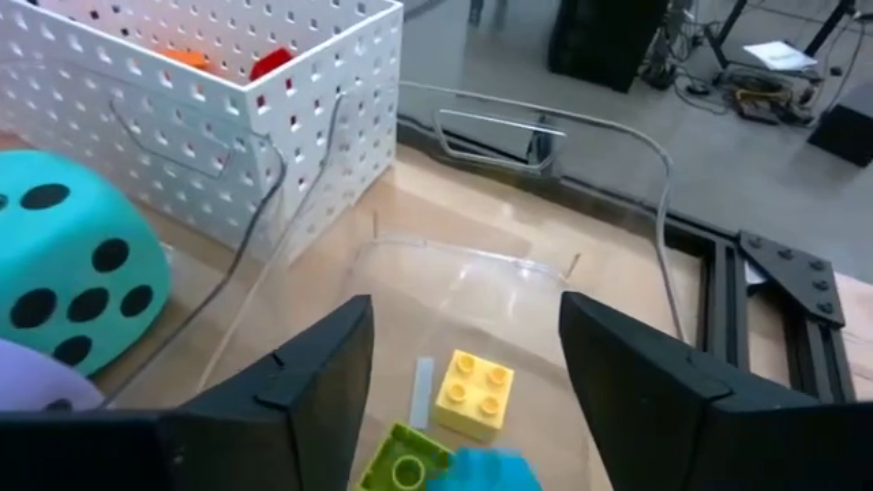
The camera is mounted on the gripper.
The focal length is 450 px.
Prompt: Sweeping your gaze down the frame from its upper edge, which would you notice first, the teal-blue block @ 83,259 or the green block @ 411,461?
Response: the teal-blue block

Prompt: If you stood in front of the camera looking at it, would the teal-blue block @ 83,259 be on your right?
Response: yes

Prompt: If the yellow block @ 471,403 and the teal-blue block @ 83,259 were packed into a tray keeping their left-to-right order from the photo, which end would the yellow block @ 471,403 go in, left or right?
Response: right

